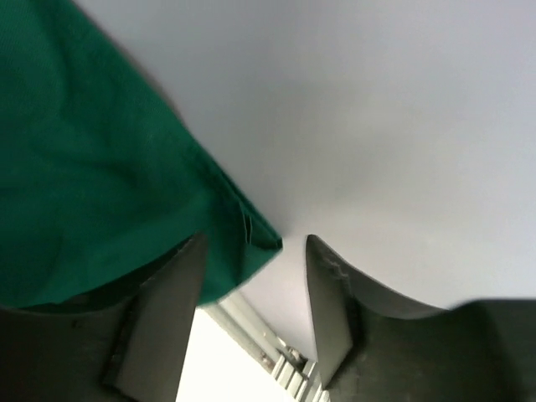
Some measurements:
Find: distance between gripper tips and the green cloth at (109, 183).
83mm
